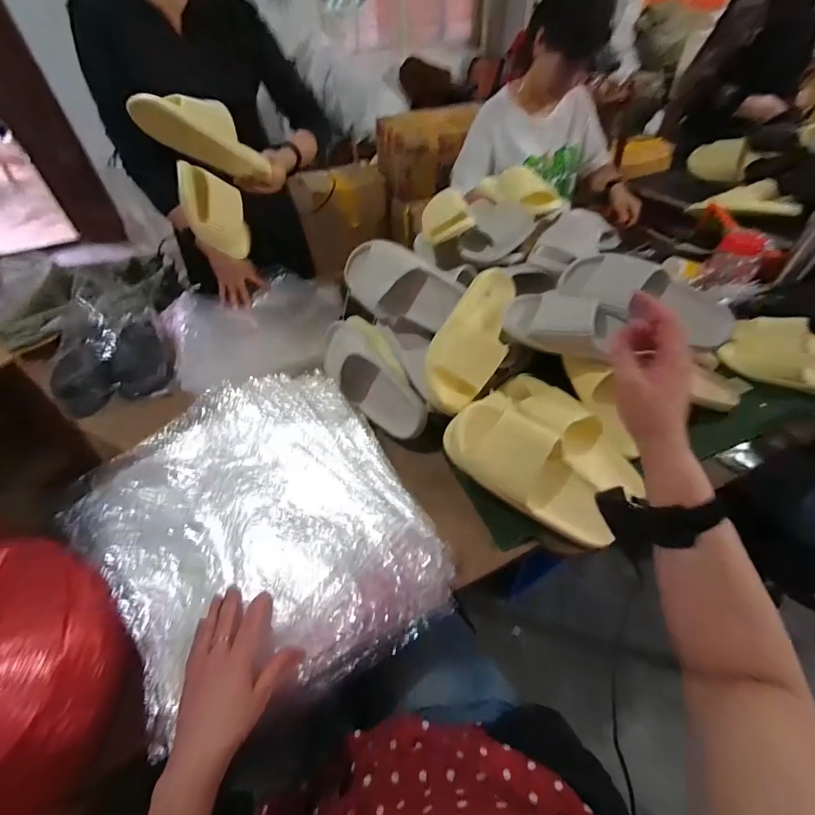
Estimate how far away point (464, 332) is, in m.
0.613
